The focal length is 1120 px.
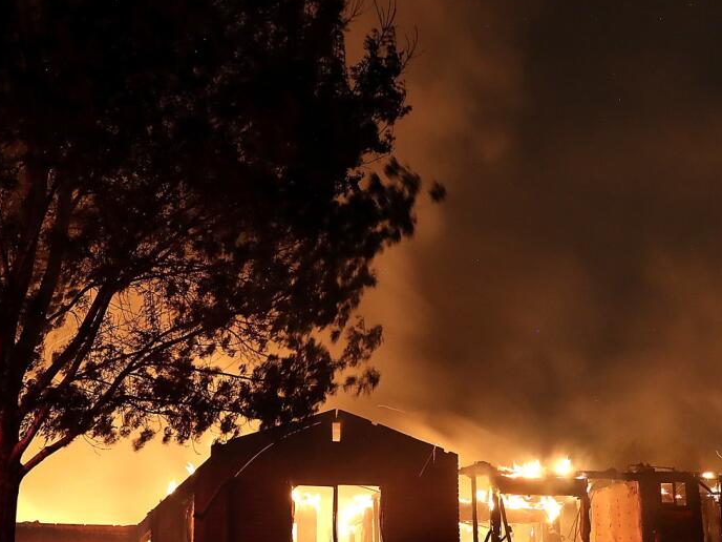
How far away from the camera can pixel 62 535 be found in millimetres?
47259

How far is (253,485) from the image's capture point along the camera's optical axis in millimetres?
32244

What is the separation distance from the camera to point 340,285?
20.7 meters

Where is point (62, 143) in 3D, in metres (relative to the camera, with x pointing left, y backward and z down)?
(4.40, -16.46, -1.88)

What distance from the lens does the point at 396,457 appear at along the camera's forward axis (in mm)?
34050

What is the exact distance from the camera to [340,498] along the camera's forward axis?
122ft

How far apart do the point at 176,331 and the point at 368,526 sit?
20227mm

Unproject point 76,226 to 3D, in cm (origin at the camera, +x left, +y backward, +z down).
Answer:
(493, -1927, -77)

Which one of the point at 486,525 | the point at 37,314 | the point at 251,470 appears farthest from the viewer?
the point at 486,525

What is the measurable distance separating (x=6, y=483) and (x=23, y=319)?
2634mm

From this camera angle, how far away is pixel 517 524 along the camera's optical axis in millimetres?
43343

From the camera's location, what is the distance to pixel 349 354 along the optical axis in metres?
21.3

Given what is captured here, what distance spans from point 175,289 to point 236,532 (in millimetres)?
14478

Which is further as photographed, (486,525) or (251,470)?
(486,525)

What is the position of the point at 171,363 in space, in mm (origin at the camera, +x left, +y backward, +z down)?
(3250, -19086, 1592)

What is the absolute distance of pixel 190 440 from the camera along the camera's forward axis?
1925 centimetres

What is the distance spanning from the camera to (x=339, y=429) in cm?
3341

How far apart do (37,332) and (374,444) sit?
17.5m

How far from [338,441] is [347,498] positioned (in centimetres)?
452

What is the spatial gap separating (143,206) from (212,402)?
3.70 m

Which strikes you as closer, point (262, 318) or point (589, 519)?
point (262, 318)

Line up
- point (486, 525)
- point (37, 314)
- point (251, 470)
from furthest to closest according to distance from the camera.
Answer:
1. point (486, 525)
2. point (251, 470)
3. point (37, 314)

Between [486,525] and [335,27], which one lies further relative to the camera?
[486,525]
